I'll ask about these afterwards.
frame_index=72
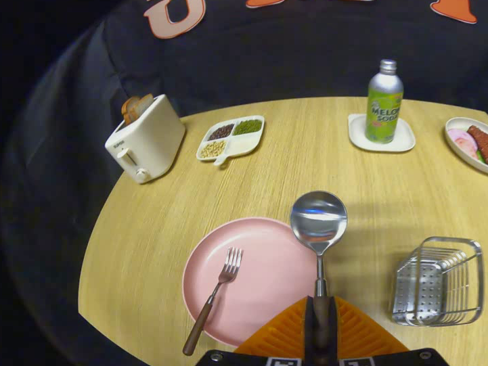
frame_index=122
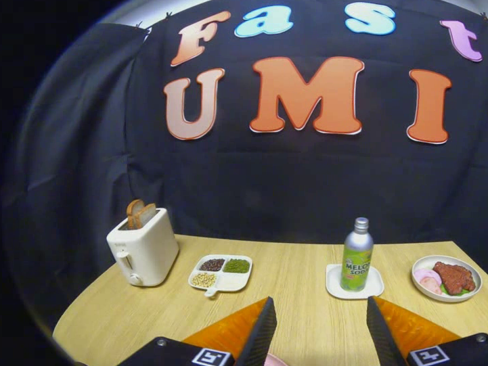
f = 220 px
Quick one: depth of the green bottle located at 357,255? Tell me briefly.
Maybe 36.6 centimeters.
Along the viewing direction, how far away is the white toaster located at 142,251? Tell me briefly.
Around 47.8 centimeters.
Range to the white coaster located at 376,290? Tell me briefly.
Approximately 37.0 centimeters.
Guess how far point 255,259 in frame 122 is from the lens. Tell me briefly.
Point 255,259 in frame 122 sits about 60.3 centimeters away.
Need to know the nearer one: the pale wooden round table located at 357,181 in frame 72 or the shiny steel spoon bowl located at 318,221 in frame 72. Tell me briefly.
Looks like the shiny steel spoon bowl.
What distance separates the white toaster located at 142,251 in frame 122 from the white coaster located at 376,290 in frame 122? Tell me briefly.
My estimate is 55.5 centimeters.
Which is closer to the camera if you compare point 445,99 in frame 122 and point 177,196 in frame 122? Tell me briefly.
Going with point 445,99 in frame 122.
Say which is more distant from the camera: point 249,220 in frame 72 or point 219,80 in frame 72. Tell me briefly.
Point 219,80 in frame 72 lies farther out.
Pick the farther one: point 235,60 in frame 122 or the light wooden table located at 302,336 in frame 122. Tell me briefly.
Point 235,60 in frame 122 is the more distant one.
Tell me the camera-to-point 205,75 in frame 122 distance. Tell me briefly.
Point 205,75 in frame 122 sits about 73.7 centimeters away.
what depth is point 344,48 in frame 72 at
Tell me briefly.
Approximately 48.4 centimeters.
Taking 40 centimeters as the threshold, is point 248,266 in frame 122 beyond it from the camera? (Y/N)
Y
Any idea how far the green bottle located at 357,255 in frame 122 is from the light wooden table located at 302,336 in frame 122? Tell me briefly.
Roughly 21.4 centimeters in a straight line.
